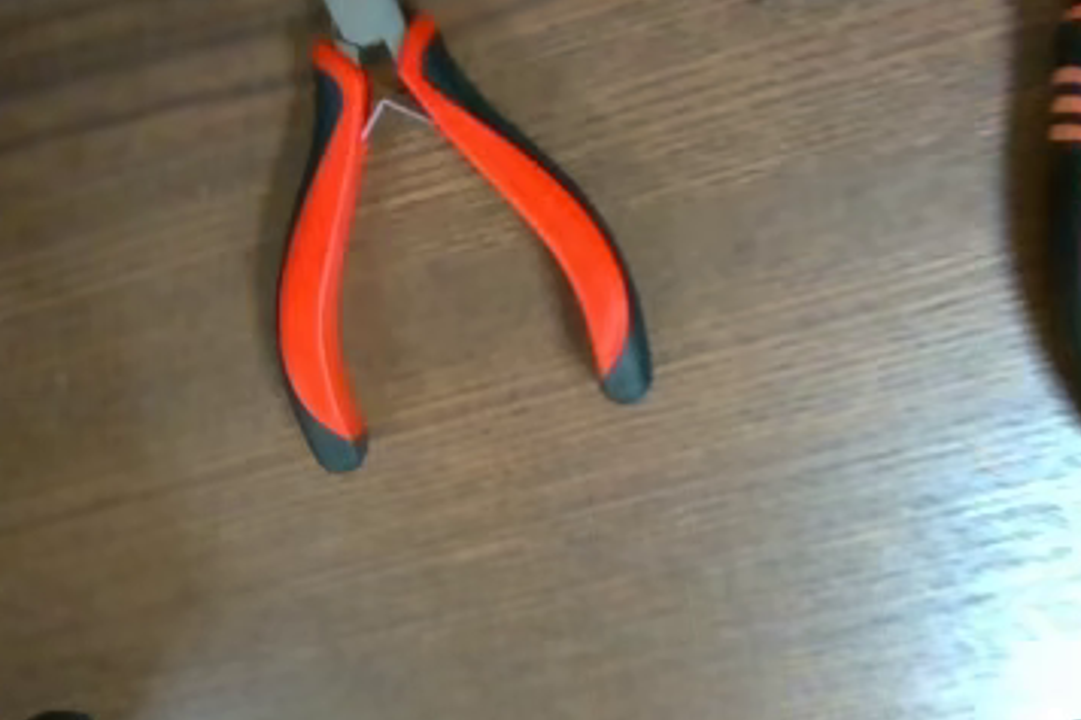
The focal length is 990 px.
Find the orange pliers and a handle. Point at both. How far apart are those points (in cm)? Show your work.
Orange pliers: pixel (381, 31), depth ≈ 17.9 cm
Handle: pixel (535, 186), depth ≈ 18.5 cm
Offset in the image plane ≈ 3.9 cm
Depth offset = 18.5 - 17.9 = 0.6 cm
Distance = sqrt(offset in the image plane^2 + depth offset^2) = sqrt(3.9^2 + 0.6^2) = 3.9 cm
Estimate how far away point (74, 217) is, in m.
0.198
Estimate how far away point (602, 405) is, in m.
0.210
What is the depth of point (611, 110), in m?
0.193
